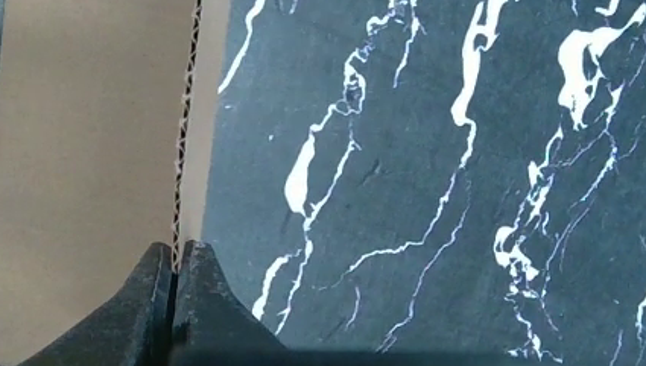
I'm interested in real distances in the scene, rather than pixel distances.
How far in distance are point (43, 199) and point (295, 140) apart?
0.09m

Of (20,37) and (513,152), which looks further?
(513,152)

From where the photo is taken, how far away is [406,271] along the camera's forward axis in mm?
261

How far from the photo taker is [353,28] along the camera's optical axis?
0.23m

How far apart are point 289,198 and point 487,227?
9.0 centimetres

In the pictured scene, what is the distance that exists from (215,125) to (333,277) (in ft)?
0.24

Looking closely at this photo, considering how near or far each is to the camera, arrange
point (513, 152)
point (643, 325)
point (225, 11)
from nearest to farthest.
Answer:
point (225, 11), point (513, 152), point (643, 325)

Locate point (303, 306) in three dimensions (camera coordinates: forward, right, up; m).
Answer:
(0.241, -0.008, -0.045)

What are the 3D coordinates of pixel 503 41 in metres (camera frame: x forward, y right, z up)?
(0.263, 0.067, 0.053)

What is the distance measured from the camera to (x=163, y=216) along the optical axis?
207 millimetres

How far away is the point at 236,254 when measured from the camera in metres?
0.22

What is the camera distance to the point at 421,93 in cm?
24.9

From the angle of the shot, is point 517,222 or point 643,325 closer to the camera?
point 517,222

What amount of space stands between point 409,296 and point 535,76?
9.9 cm

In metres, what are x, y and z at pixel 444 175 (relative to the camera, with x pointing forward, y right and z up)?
(0.261, 0.045, 0.003)

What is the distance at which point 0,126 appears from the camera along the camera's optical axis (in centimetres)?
17.8

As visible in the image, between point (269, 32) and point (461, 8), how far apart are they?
0.08 meters

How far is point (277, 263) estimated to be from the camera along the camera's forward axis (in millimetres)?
232

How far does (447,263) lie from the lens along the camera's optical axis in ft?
0.89

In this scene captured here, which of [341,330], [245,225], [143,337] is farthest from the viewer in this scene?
[341,330]

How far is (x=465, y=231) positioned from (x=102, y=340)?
20.6cm

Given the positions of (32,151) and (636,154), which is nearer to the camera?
(32,151)

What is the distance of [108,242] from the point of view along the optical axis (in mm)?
200
